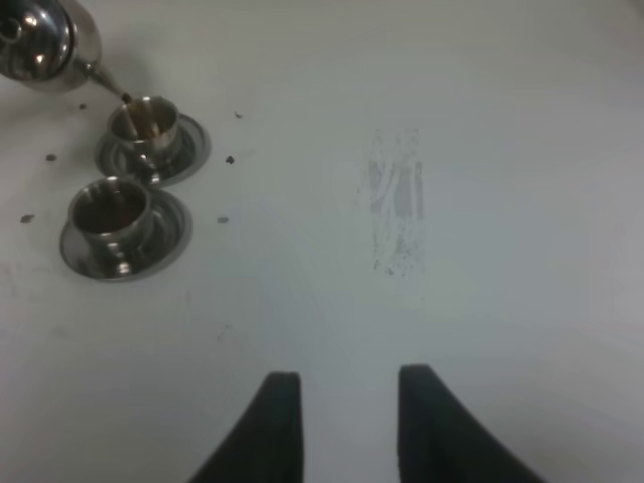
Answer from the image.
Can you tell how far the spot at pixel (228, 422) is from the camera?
About 37.8 cm.
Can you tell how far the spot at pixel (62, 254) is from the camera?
About 46.0 cm.
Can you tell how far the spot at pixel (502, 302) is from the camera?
About 42.5 cm.
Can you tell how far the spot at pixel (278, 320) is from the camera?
About 42.4 cm.
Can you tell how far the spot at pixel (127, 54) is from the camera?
About 64.1 cm.
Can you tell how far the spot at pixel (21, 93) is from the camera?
About 60.5 cm.
